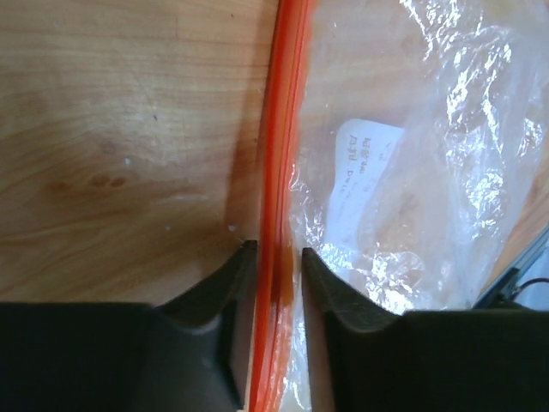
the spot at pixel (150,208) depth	12 cm
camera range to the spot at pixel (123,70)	10 cm
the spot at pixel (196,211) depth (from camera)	13 cm
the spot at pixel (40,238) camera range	10 cm
